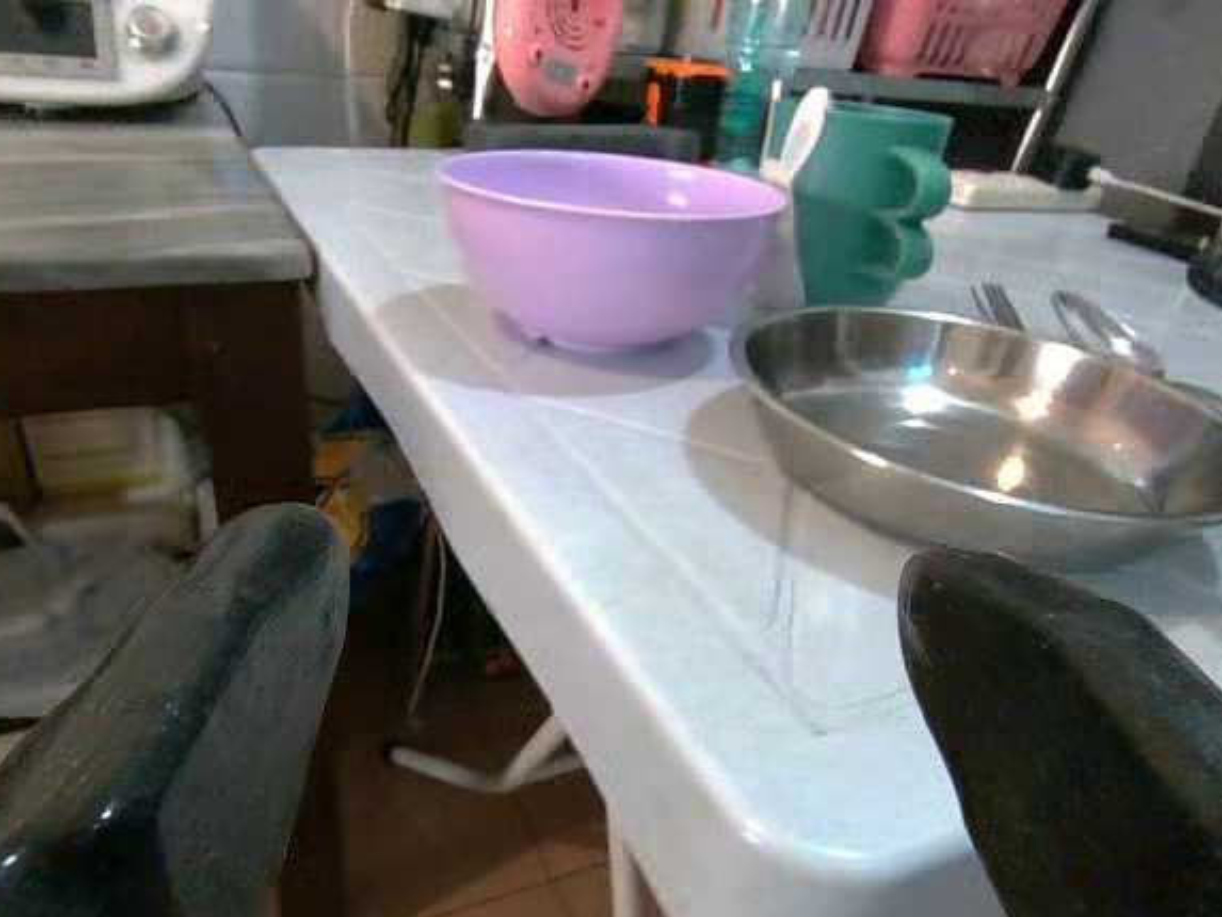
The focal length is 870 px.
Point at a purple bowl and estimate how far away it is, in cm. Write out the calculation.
Pixel: (604, 250)
Opposite edges: (457, 239), (760, 267)
Size in pixels = √((760 − 457)² + (267 − 239)²) = 304 px
True size ≈ 11.7 cm
Distance = focal length × true size ÷ size in pixels = 870 × 11.7 ÷ 304 = 33.5 cm
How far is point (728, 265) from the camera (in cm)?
32.0
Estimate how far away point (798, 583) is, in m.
0.22
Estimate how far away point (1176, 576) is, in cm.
23.8
